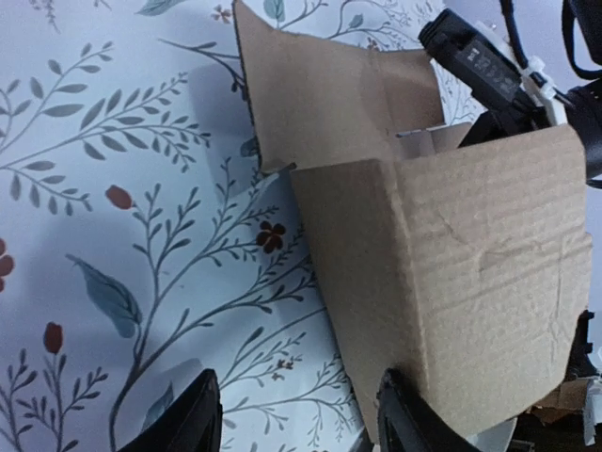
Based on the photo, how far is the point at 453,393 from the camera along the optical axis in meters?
0.08

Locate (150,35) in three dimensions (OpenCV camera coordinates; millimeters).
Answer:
(-56, -70, 99)

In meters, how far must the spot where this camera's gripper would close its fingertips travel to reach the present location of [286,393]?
0.04

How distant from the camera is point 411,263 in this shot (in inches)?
2.89

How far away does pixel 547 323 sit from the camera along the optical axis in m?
0.08

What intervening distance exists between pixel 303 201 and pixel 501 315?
3.33 inches

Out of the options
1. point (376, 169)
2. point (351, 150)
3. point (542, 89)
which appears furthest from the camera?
point (351, 150)

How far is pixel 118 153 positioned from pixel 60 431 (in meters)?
0.09

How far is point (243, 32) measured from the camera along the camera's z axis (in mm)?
119

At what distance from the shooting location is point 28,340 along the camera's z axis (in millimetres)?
67

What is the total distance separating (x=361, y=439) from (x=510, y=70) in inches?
8.52

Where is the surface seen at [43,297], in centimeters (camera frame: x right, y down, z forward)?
(-7.5, 2.3, 7.2)

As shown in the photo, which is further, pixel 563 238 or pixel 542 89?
pixel 542 89

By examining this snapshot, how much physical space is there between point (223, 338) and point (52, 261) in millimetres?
66

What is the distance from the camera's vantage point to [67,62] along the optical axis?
0.08m

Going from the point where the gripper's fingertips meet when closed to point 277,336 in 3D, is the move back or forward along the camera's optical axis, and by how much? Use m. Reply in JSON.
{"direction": "forward", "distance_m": 0.037}

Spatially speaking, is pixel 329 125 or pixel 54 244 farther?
pixel 329 125

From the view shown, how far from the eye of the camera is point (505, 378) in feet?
0.28

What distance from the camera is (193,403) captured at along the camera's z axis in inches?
2.77

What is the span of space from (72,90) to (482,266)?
134 millimetres

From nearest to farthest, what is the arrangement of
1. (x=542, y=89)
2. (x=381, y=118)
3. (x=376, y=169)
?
1. (x=376, y=169)
2. (x=542, y=89)
3. (x=381, y=118)

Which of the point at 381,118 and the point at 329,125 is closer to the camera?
the point at 329,125

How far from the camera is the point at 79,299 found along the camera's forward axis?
8.0 cm

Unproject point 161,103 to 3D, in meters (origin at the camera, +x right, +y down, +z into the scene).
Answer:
(-0.049, -0.042, 0.103)

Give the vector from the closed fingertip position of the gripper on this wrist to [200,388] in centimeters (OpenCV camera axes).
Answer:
(-2.7, -0.6, -1.5)

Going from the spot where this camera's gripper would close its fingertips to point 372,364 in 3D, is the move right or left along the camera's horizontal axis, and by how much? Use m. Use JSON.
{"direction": "right", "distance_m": 0.029}
